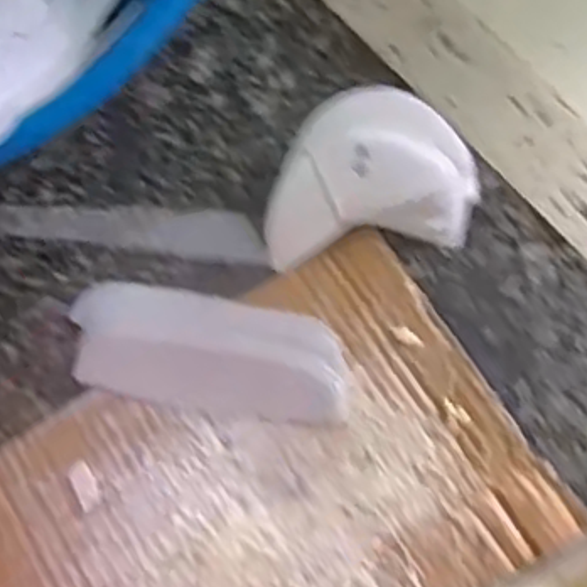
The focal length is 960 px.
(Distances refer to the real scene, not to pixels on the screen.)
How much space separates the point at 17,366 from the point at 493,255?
31.5 centimetres

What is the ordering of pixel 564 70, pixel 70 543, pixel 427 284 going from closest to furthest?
pixel 70 543, pixel 427 284, pixel 564 70

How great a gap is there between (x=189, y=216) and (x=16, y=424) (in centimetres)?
17.3

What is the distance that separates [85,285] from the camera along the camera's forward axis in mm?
617

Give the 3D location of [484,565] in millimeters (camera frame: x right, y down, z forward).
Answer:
(109, 156, 585)

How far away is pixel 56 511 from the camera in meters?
0.578

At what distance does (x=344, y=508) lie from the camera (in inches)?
23.19

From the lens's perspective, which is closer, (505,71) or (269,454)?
(269,454)

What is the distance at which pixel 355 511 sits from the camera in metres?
0.589

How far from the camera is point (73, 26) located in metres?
0.620

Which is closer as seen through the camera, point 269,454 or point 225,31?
point 269,454

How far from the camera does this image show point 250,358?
0.594m

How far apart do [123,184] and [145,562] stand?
0.240 meters

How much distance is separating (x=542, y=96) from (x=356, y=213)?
0.610ft

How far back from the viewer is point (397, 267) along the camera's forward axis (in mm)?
615

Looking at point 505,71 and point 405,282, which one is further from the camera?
point 505,71

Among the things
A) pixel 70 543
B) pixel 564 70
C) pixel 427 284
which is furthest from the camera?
pixel 564 70

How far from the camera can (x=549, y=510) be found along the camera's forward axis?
598 mm

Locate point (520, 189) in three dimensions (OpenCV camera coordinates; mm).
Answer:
(153, -71, 667)

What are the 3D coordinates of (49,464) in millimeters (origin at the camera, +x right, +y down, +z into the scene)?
(-149, 104, 584)

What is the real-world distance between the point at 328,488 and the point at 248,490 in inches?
1.87

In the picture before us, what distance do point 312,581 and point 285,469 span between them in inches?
2.51

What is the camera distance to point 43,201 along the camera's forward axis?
24.74 inches
